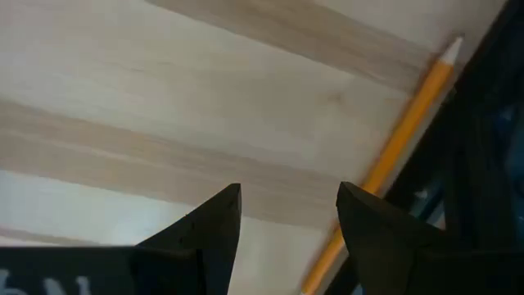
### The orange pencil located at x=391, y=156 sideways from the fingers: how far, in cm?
Best guess: 5.7 cm right.

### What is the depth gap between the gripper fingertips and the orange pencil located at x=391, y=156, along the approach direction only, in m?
Something like 0.034 m.

